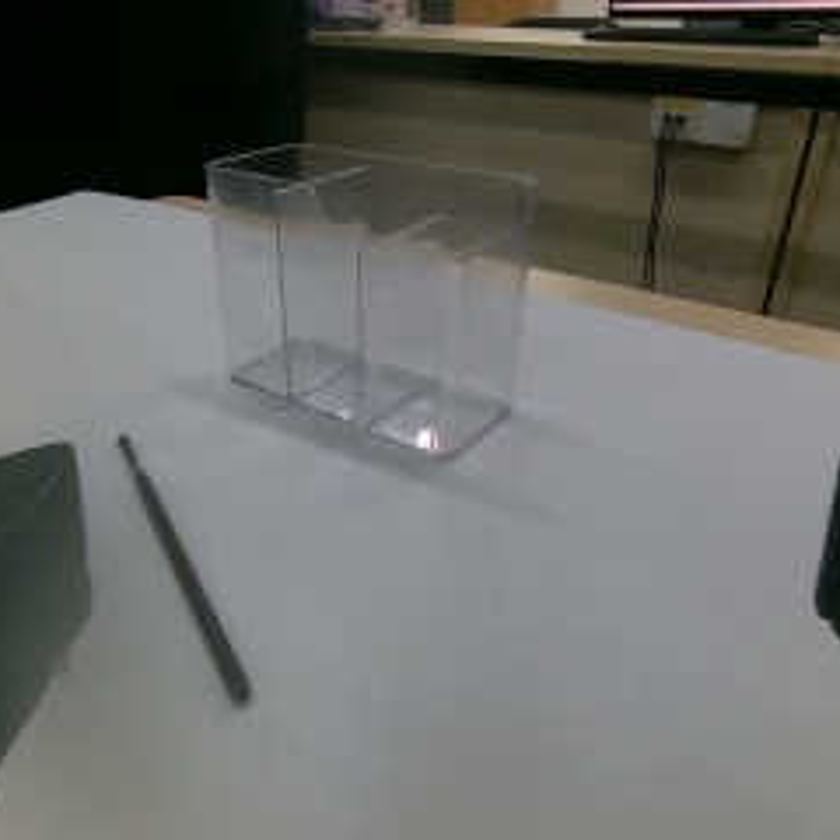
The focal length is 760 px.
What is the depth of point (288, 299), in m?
0.315
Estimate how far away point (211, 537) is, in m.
0.263
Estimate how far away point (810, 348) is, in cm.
45.1
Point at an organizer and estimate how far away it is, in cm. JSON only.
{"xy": [372, 246], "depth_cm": 27.6}
